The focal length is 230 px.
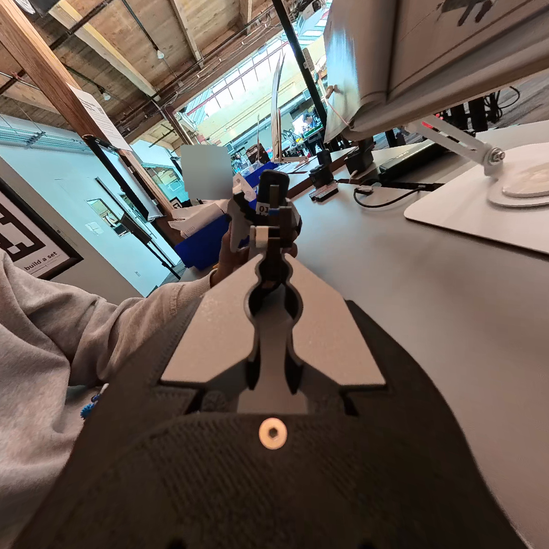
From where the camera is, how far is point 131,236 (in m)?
4.878

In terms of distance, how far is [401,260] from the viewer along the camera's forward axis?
0.250 m

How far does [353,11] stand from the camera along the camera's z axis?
0.639 ft

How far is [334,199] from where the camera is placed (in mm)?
555

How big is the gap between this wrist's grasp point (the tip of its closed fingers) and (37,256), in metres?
0.904

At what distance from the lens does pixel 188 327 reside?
0.265ft

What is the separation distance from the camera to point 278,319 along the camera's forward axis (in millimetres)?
286

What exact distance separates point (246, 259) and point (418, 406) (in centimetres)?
28.4

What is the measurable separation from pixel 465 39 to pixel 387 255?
181mm

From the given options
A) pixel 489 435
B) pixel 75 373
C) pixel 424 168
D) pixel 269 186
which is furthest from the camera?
pixel 424 168

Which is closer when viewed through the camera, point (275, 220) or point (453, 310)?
point (275, 220)

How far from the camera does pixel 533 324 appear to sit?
0.139 metres

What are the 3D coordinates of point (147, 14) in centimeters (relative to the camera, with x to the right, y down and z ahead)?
(-190.8, -390.0, 345.8)

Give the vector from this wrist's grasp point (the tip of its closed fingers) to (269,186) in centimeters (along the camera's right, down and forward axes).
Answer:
(-0.7, -11.7, 19.2)

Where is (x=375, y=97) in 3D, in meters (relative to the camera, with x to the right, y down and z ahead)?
(0.081, -0.142, 0.185)

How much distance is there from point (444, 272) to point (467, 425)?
0.129 metres

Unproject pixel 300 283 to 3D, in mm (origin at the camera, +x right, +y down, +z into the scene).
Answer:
(12, 4, 104)

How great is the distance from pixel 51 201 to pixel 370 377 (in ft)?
16.069

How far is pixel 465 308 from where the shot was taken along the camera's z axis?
0.556 feet

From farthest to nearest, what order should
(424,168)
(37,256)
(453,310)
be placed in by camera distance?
(37,256) > (424,168) > (453,310)

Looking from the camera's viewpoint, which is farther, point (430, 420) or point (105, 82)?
point (105, 82)

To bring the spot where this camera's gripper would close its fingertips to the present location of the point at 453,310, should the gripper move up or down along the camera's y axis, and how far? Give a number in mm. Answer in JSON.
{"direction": "down", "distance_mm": 41}

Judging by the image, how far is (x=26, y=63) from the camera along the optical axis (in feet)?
4.830

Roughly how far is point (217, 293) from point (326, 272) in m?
0.236

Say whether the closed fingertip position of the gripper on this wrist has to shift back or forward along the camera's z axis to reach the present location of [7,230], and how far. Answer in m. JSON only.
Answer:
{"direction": "forward", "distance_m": 0.503}

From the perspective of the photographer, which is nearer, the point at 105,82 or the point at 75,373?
the point at 75,373

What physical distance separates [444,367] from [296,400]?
0.106m
